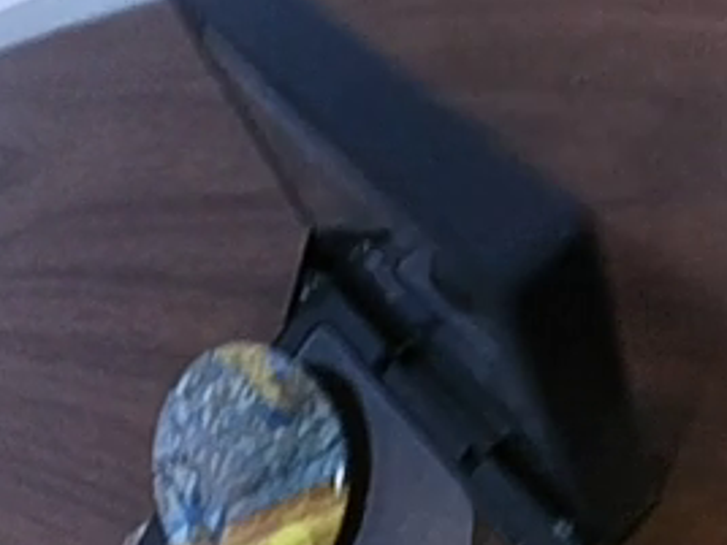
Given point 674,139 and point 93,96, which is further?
point 93,96

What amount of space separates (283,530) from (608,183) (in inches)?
2.99

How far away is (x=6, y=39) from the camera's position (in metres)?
0.357

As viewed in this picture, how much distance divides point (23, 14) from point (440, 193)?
327 millimetres

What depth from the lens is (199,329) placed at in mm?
196

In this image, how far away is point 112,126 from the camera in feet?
0.807

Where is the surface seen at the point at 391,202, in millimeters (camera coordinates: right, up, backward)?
(3, 6, -82)

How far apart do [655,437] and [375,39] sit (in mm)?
103

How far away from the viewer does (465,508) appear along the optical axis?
127 millimetres

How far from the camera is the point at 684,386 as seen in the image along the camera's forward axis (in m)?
0.124

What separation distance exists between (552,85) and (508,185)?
0.275ft

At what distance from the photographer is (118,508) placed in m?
0.198

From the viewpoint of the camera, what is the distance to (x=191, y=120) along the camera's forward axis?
0.726 feet

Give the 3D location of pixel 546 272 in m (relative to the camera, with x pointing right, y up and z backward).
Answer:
(0.015, 0.000, -0.074)

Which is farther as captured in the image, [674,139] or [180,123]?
[180,123]

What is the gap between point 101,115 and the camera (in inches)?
9.90

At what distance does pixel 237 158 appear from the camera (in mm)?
204

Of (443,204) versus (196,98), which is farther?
(196,98)

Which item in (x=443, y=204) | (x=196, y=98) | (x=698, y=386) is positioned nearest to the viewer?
(x=443, y=204)

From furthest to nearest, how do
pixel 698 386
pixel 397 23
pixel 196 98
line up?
1. pixel 196 98
2. pixel 397 23
3. pixel 698 386

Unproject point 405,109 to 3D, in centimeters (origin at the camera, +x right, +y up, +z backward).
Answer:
(0.4, 1.5, -8.5)

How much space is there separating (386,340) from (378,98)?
63 mm

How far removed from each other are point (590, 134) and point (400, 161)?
74mm
